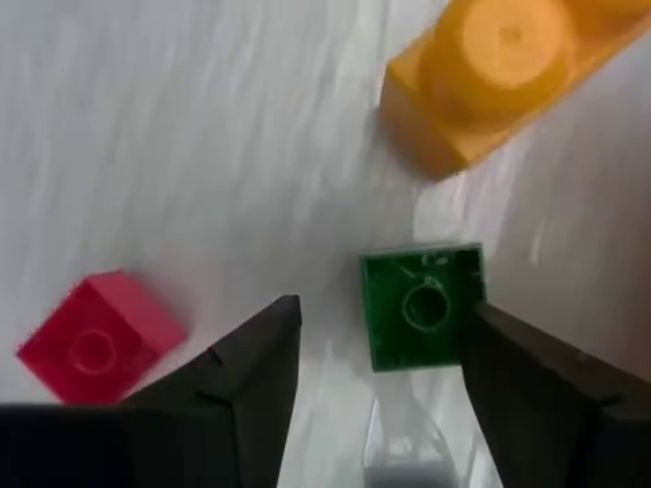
[request] Adding atmospheric haze in post, where far objects fade toward gray, which of the yellow brick @ 513,75 or the small green block @ 423,308 would keep more of its original color?
Options: the small green block | the yellow brick
[reply] the yellow brick
[request] To get the red cube @ 103,338 sliding toward the small green block @ 423,308, which side of it do I hit, left or right, camera view?
Options: left | right
[reply] left
[request] Which side edge of the image, left or right, would the red cube @ 103,338 reach first if pushed sideways along the shortest route out?
Options: right | left
[reply] left
[request] To centre the yellow brick @ 513,75 in the photo, should the camera be panned right or left?
Options: right | left
[reply] right
